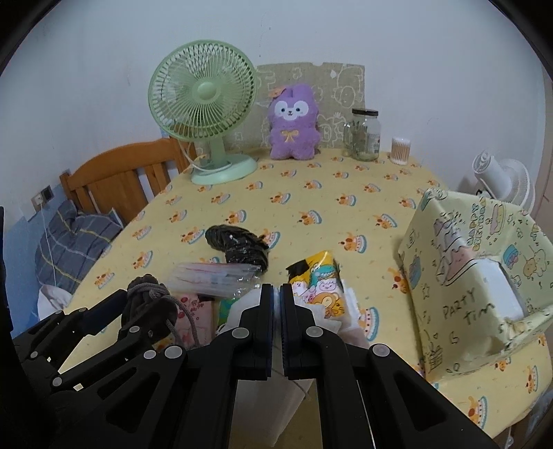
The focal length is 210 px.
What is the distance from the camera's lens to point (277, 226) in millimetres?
308

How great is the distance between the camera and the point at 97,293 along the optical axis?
0.730 feet

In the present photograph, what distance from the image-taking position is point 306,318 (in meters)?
0.087

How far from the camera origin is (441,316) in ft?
0.376

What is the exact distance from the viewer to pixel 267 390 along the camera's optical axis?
0.099 m

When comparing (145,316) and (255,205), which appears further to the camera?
(255,205)

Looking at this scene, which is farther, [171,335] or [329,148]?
[329,148]

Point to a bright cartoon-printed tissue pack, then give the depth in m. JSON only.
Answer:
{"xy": [319, 280], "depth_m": 0.173}

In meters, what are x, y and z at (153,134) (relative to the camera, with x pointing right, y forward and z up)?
(-0.437, 0.613, 0.371)

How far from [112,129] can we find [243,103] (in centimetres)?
65.6

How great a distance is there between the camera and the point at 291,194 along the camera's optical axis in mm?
379

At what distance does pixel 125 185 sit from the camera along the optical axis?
2.389 feet

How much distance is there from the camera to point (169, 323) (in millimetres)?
148

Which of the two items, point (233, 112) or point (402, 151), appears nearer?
point (233, 112)

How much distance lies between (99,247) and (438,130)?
4.316ft

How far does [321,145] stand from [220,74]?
1.291 ft

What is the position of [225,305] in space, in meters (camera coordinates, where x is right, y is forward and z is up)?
(-0.044, 0.180, -0.062)

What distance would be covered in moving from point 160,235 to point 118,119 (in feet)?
2.197
